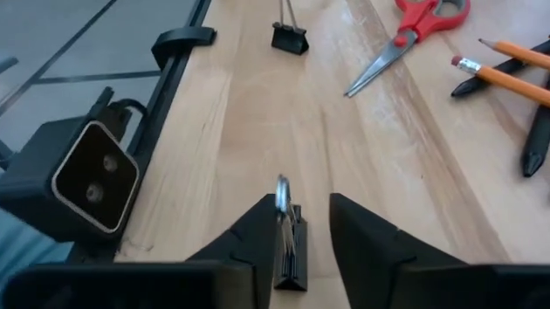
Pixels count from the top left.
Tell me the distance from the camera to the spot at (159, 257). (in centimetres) ~13.8 centimeters
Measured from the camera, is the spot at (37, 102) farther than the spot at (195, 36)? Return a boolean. true
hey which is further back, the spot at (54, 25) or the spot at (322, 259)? the spot at (54, 25)
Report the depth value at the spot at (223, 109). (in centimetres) ~20.7 centimeters
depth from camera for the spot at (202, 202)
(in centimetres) ~15.7 centimeters
